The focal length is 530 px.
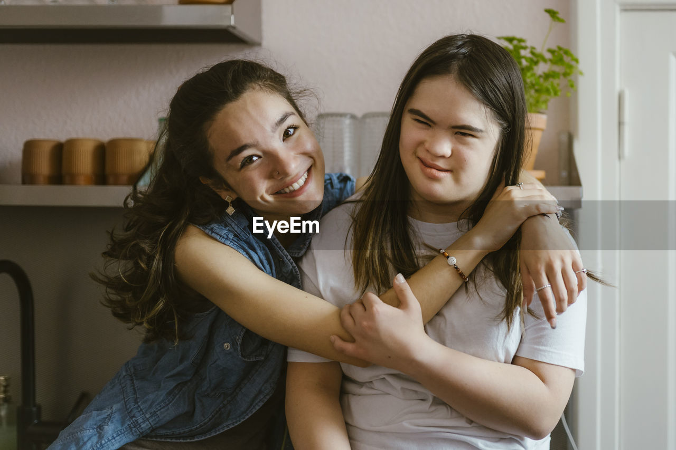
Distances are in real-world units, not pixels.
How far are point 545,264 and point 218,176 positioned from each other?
0.59 meters

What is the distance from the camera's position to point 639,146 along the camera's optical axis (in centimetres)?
141

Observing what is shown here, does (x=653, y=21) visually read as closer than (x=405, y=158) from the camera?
No

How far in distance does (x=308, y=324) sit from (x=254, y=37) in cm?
87

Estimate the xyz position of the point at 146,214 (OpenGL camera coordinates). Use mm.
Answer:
(-363, 20, -1004)

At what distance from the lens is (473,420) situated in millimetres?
837

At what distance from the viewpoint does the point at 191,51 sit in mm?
1503

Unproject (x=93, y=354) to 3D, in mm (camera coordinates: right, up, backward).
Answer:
(-748, -396, -1621)

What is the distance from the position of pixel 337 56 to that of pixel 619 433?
1.29 metres

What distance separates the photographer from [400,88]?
0.95 m

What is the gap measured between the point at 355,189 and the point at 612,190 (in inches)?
28.6

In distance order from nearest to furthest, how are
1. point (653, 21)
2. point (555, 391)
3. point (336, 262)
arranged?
1. point (555, 391)
2. point (336, 262)
3. point (653, 21)

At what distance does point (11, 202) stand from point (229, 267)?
0.76 metres

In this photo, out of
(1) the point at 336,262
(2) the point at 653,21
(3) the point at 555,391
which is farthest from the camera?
(2) the point at 653,21

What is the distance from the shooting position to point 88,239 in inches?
62.7

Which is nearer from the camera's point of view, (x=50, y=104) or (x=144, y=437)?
(x=144, y=437)

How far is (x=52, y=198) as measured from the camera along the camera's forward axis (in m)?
1.29

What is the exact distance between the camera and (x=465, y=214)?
0.97 meters

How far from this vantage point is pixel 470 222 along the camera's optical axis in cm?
97

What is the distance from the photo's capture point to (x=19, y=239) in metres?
1.62

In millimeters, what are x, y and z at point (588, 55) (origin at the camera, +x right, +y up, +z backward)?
(643, 437, -1361)

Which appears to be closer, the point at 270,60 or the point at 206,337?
the point at 206,337

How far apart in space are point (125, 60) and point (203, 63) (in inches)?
9.3
